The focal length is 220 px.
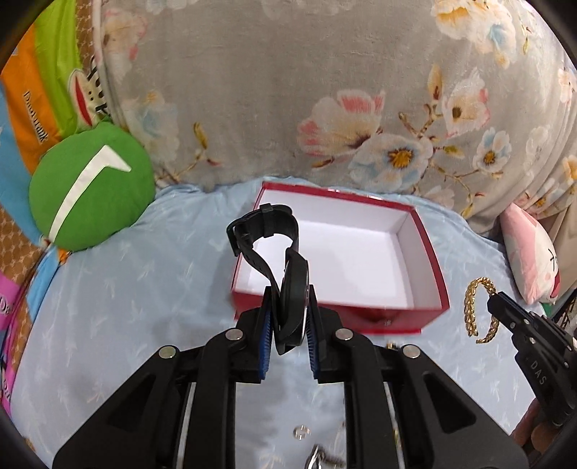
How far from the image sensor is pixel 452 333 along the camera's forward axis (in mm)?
317

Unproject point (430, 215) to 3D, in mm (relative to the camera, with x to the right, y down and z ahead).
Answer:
(396, -53, 530)

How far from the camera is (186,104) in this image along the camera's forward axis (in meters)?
0.373

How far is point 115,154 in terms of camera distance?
1.271 feet

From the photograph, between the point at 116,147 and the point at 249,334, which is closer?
the point at 249,334

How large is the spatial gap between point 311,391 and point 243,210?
1.253ft

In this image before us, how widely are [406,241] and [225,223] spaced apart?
15.49 inches

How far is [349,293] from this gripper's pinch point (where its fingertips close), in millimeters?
274

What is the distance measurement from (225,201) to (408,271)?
438 mm

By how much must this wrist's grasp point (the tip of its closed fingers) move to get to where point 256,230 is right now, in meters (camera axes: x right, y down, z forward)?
(-0.023, -0.038, 0.032)

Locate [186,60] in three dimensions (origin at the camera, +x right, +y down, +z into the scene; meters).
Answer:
(-0.196, -0.334, 0.294)

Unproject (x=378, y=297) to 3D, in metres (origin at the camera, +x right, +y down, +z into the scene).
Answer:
(0.163, 0.114, 0.369)

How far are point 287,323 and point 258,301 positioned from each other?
18.6 cm

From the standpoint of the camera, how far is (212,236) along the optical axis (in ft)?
1.431

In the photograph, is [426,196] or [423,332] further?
[426,196]

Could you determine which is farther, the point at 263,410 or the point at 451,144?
the point at 451,144

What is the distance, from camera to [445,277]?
427 millimetres

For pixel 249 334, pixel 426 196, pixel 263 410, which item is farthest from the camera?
pixel 426 196

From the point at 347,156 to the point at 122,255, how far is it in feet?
1.818

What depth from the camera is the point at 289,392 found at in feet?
0.798

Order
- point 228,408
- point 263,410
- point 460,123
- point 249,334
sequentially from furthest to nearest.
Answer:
1. point 460,123
2. point 263,410
3. point 249,334
4. point 228,408

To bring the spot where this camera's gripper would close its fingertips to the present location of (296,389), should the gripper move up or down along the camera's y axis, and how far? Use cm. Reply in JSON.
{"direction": "down", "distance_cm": 17.4}

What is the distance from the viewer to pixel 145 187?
1.564 ft

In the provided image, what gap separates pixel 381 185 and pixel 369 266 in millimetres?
254

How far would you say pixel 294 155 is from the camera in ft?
1.618

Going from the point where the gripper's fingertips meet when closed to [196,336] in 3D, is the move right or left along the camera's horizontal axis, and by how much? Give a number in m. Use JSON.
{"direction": "left", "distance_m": 0.137}

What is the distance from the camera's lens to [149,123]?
0.401m
